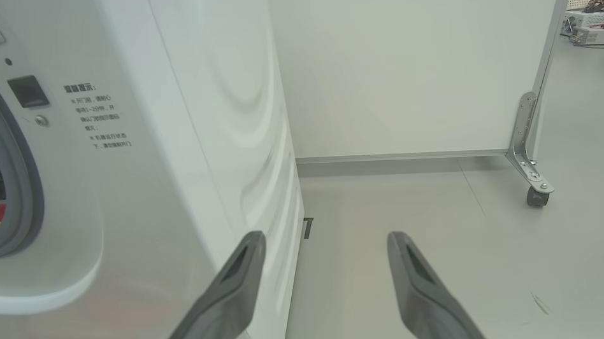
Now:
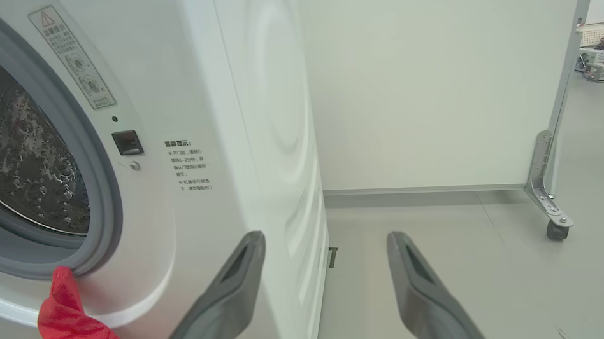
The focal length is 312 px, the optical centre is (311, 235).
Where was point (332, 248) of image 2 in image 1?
[307, 218]
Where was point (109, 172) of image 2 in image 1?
[15, 130]
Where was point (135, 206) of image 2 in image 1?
[52, 170]
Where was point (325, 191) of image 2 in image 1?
[299, 158]
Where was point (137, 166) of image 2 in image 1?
[44, 121]
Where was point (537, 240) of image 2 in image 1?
[517, 207]
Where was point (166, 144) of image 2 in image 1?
[66, 89]
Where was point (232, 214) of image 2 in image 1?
[161, 177]
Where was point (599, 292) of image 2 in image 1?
[576, 259]
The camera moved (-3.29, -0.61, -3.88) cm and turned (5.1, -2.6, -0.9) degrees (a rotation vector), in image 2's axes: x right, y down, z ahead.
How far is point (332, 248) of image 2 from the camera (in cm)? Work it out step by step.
In image 1: (307, 218)
Lens distortion: small
With the camera's turn undone = (307, 218) rotated by (-5.1, 2.6, 0.9) degrees = (321, 246)
Shift in x = 321 − 332 = -11 px
Pixels from centre = 321 − 311 = 10 px
Depth = (focal length × move right − pixels from centre × move ahead) ÷ shift = (312 × (-3.29) − 10 × (-3.88)) ÷ (-11) = (-1026.48 − (-38.8)) ÷ (-11) = -987.68 ÷ (-11) = 89.8 cm
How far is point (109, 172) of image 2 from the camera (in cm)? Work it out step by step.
In image 1: (15, 130)
Lens distortion: too large to triangulate
Estimated depth ≈ 30.6 cm
